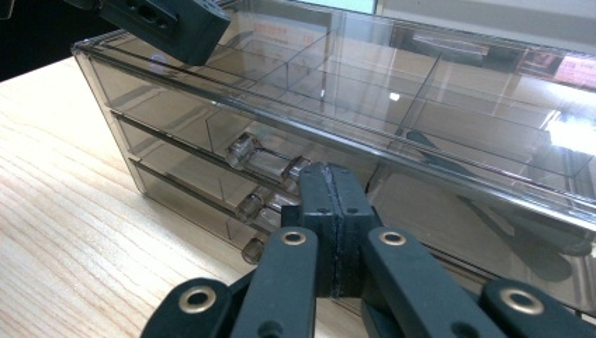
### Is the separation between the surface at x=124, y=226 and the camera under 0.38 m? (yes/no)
yes

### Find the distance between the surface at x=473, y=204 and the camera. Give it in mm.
85 mm

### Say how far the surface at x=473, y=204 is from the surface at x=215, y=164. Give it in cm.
10.5 cm

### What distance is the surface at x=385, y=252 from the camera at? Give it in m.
0.061 m

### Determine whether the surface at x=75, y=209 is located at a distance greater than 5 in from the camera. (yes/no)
yes

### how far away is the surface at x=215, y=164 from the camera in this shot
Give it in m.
0.143 m

